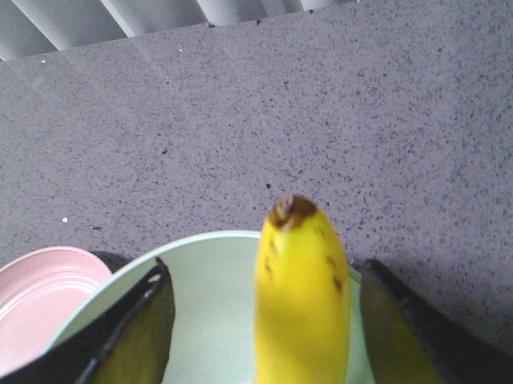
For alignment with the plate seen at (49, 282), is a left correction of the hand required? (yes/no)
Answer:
Yes.
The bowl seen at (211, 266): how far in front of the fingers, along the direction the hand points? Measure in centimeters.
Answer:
7.5cm.
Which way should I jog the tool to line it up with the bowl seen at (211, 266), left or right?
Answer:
Left.
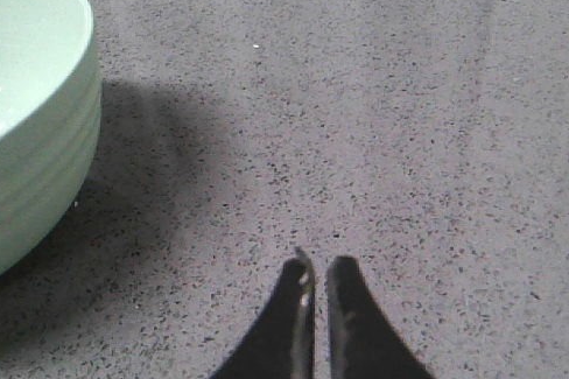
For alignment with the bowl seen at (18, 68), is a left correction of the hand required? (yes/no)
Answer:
Yes.
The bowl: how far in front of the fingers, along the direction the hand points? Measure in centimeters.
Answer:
20.9cm.
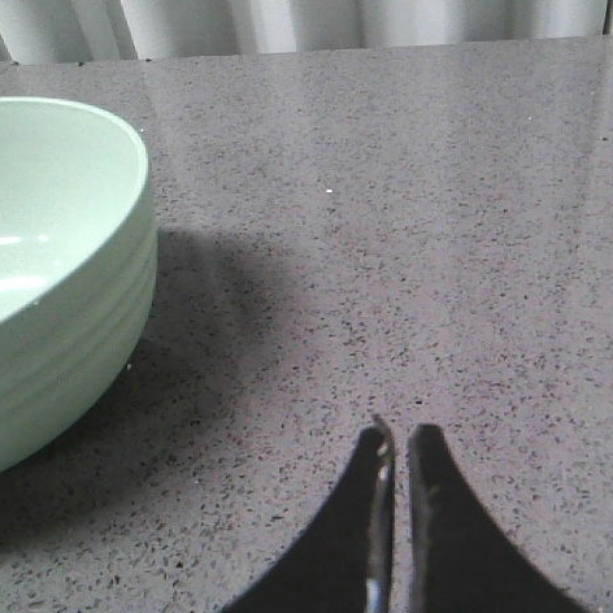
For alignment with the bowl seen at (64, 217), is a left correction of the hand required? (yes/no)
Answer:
Yes.
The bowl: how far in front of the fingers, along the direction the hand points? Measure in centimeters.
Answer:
21.0cm.
